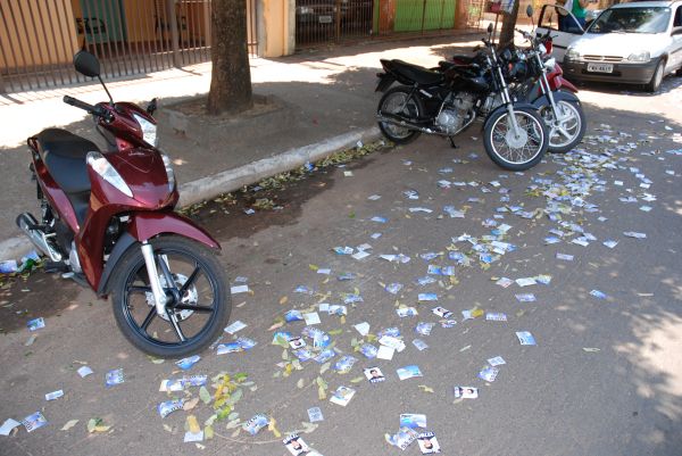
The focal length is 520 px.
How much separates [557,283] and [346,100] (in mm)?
5722

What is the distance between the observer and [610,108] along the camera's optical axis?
9875 millimetres

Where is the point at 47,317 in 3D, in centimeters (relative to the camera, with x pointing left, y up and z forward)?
(202, -62, 359)

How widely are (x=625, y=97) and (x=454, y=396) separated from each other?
402 inches

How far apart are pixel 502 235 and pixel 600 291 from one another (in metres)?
1.06

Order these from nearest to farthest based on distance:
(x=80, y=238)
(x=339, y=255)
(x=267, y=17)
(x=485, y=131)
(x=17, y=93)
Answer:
(x=80, y=238) → (x=339, y=255) → (x=485, y=131) → (x=17, y=93) → (x=267, y=17)

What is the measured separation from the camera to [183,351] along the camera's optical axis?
3170 mm

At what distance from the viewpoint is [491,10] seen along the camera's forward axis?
59.0ft

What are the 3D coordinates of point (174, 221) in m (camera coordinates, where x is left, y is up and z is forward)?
(0.98, 0.04, 3.06)

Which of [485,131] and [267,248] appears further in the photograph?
[485,131]

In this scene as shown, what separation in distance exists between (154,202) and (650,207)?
5074 mm

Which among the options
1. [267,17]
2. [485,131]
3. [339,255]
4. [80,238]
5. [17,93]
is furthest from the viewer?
[267,17]

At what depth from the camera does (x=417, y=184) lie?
237 inches

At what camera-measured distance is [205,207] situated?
533cm

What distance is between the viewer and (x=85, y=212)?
328 cm

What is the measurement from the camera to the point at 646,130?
855 cm

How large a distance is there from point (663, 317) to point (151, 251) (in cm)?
350

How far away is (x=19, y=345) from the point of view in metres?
3.31

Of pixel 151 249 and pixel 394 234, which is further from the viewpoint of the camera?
pixel 394 234

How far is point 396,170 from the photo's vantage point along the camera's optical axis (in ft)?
21.2

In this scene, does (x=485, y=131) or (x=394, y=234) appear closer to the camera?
(x=394, y=234)

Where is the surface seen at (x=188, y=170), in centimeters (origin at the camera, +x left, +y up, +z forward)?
(171, 65, 583)

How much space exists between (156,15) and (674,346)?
11.7 meters
